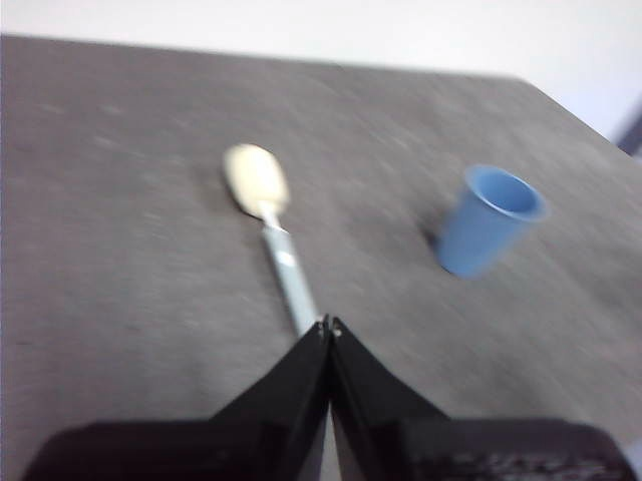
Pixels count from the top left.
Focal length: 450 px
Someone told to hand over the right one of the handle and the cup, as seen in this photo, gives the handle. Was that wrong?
yes

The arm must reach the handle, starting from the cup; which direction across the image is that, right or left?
left

